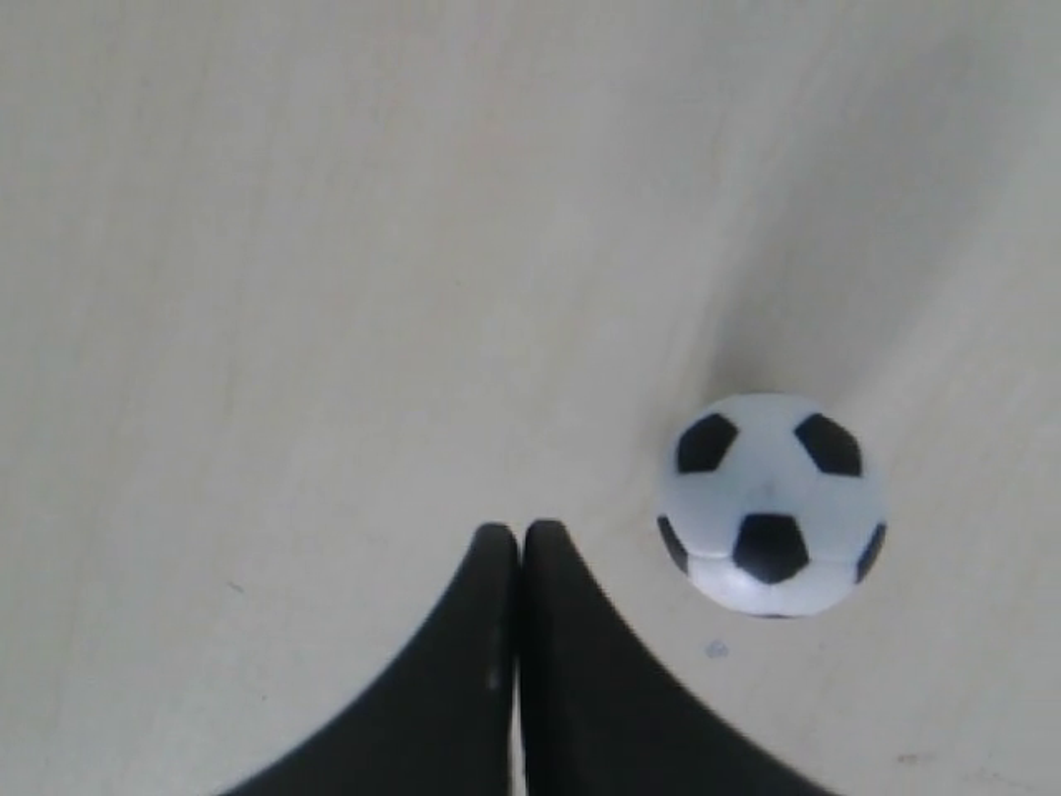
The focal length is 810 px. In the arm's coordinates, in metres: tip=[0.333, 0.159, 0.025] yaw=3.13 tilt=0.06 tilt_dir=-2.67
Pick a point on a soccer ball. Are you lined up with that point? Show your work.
Soccer ball: pixel (771, 506)
Going straight down, the gripper lands at: (515, 489)
Gap right in the picture ≈ 0.033 m
Gap up in the picture ≈ 0.015 m (as if seen from straight overhead; perspective puts the point's pixel below the landing spot)
Picture right, in the arm's axes = (cos(yaw), sin(yaw)) = (cos(3.13), sin(3.13)) = (-1.000, 0.012)
Picture up, in the arm's axes = (-sin(yaw), cos(yaw)) = (-0.012, -1.000)
Move = gap right × picture right + gap up × picture up = 0.033 × (-1.000, 0.012) + 0.015 × (-0.012, -1.000) = (-0.033, -0.015) m
New position = tip + move = (0.333, 0.159) + (-0.033, -0.015) = (0.300, 0.144) m
Length of the move = √((-0.033)² + (-0.015)²) = 0.036 m
Lined up (within 0.02 m)? 0.036 ≥ 0.02, so no
